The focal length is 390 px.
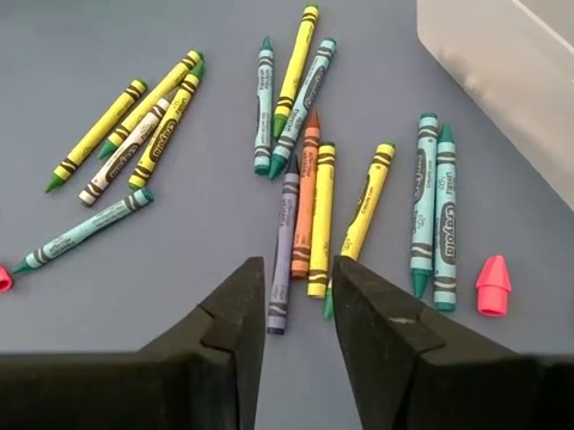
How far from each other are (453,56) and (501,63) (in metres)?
0.036

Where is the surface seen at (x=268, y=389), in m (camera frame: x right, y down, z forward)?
(-0.008, 0.078, 0.173)

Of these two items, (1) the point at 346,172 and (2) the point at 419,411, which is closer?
(2) the point at 419,411

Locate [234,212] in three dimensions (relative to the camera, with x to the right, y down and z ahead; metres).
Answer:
(-0.028, -0.002, 0.206)

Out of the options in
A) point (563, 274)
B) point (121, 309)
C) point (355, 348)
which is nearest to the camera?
point (355, 348)

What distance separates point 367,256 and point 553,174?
3.43 inches

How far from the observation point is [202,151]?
0.223 meters

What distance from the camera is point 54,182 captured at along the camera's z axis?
0.228m

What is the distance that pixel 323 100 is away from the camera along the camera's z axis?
0.220 metres

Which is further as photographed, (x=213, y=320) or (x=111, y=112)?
(x=111, y=112)

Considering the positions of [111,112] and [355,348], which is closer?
[355,348]

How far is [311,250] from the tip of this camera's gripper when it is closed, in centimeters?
7.6

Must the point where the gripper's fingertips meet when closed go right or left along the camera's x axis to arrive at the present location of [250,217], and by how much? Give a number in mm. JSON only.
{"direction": "left", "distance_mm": 23}

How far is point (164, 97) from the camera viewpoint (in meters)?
0.234

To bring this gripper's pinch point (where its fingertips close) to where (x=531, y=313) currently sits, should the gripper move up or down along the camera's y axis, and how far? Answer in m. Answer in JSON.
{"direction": "down", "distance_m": 0.023}

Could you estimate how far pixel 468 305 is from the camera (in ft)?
0.564

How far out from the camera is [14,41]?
288mm

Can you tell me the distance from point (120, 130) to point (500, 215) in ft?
0.690

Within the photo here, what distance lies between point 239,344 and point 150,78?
232mm

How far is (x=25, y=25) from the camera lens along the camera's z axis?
292 mm

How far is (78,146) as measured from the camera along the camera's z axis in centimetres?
23.1

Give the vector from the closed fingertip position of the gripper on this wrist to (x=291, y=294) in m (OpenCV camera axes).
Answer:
(-0.002, 0.020, 0.076)

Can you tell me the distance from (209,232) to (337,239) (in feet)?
0.218

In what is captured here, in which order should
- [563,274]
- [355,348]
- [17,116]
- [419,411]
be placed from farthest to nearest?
[17,116] > [563,274] > [355,348] > [419,411]

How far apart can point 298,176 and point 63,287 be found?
5.59 inches

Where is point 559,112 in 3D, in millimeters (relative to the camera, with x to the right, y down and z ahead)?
(102, -38, 151)

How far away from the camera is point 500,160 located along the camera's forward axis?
0.628ft
